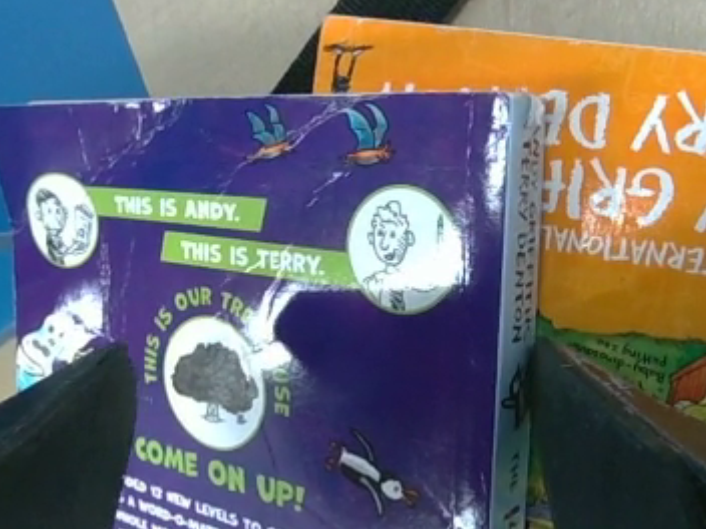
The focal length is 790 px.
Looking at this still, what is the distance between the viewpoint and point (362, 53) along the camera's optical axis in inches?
6.36

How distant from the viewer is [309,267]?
0.494 feet

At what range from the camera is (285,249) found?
153mm

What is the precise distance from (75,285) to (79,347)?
1.5 cm

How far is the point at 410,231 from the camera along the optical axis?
0.139m

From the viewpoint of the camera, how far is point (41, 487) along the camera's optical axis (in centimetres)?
10.1

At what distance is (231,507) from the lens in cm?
16.7

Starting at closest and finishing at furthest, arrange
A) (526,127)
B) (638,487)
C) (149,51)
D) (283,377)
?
1. (638,487)
2. (526,127)
3. (283,377)
4. (149,51)

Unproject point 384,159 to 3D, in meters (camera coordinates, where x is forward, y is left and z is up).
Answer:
(0.140, -0.005, 0.019)

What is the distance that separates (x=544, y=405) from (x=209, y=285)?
0.233 ft

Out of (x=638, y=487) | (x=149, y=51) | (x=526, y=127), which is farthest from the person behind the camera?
(x=149, y=51)

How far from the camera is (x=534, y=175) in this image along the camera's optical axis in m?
0.140

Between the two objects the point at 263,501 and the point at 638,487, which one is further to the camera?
the point at 263,501

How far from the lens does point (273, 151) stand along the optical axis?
0.151 m

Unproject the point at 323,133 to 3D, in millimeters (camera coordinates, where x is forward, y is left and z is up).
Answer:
(145, 5, 24)

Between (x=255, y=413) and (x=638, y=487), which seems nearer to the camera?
(x=638, y=487)

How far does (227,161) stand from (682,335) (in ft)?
0.296

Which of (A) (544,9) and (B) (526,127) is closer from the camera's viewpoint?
(B) (526,127)

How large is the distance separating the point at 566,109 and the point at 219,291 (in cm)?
7.7

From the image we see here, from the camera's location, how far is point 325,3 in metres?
0.215

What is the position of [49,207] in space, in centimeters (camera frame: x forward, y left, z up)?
(18.6, 7.2, 1.4)

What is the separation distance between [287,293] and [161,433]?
0.161 ft
